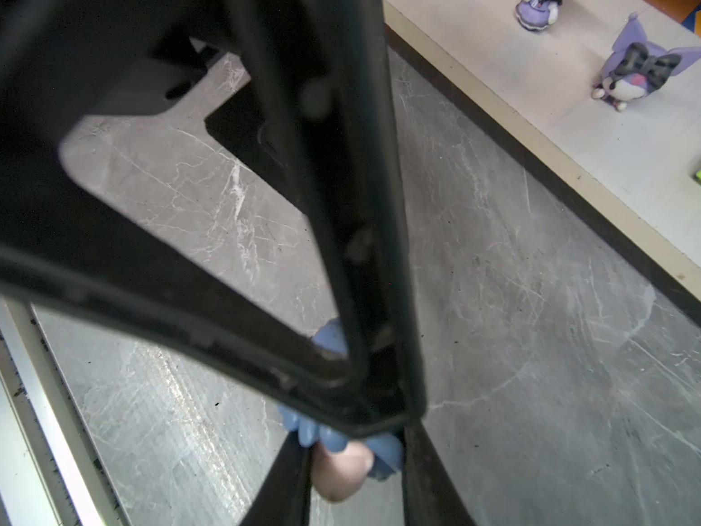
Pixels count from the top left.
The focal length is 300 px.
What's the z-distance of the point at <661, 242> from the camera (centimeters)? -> 18.6 centimeters
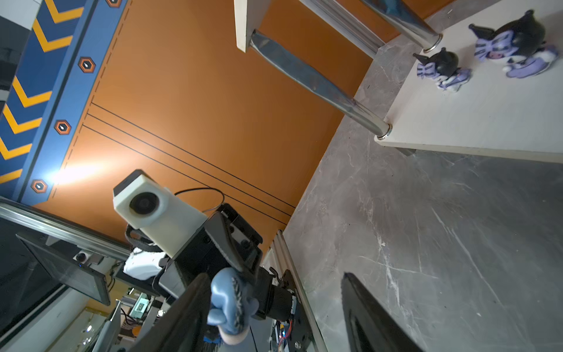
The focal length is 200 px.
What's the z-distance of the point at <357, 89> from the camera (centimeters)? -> 73.6 centimeters
